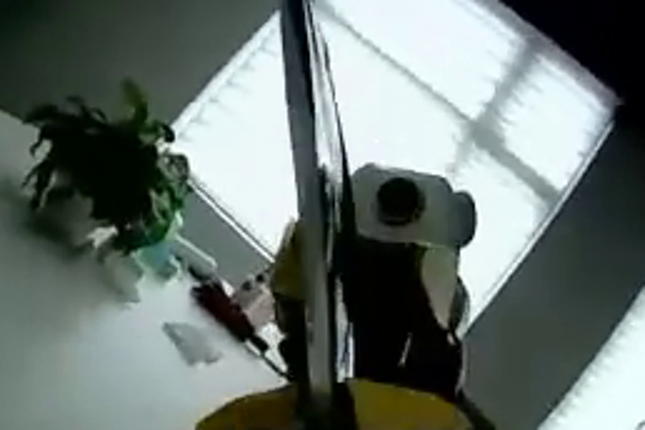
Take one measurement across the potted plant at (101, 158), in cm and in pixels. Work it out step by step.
Physical size ≈ 34.2 cm
Opposite edges: (84, 101), (129, 250)
Size in the image = √((129 - 84)² + (250 - 101)²) = 156 px
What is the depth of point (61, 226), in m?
1.040
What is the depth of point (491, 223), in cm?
246.8
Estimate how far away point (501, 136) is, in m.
2.564
